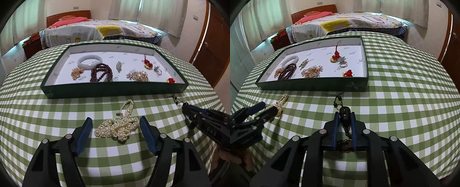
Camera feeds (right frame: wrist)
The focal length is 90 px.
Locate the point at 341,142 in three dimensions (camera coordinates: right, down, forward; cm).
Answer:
(-0.4, 6.4, 10.1)

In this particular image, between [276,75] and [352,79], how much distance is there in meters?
0.255

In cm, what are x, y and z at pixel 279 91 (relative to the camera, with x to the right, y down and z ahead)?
(-16.5, -0.2, 18.0)

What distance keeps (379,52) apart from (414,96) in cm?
16.7

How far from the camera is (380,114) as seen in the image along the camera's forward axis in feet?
0.422

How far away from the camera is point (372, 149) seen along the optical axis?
5.2 cm

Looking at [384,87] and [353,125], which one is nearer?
[353,125]

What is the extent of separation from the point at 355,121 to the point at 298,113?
10.7 centimetres

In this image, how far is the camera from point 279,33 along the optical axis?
128.7 cm

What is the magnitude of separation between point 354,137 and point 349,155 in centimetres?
5.1

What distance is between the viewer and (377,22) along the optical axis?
0.666m

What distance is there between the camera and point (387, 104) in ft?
0.450

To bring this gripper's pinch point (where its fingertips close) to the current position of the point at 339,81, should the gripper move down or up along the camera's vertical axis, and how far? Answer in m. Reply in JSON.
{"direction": "up", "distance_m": 0.054}

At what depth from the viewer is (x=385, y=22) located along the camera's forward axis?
0.722 metres

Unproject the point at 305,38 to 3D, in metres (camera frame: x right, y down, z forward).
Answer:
(-0.429, -0.590, 0.765)

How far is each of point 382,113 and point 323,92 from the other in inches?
4.41

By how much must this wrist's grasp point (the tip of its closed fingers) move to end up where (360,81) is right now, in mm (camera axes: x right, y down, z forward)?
(23, -54, 4)

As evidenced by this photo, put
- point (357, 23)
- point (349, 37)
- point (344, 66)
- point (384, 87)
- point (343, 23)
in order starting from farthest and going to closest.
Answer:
1. point (357, 23)
2. point (343, 23)
3. point (349, 37)
4. point (344, 66)
5. point (384, 87)

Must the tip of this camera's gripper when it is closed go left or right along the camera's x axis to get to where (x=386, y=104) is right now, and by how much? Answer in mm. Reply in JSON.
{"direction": "right", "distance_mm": 68}

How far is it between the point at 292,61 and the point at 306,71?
12.7 centimetres

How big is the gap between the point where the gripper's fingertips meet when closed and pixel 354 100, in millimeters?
34

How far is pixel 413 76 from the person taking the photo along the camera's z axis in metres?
0.171

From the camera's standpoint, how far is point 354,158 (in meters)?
0.093

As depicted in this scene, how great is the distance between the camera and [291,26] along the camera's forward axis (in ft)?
4.580

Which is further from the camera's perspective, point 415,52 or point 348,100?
point 415,52

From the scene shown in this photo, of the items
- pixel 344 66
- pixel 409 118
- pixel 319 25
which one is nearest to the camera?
pixel 409 118

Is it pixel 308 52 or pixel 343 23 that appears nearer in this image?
pixel 308 52
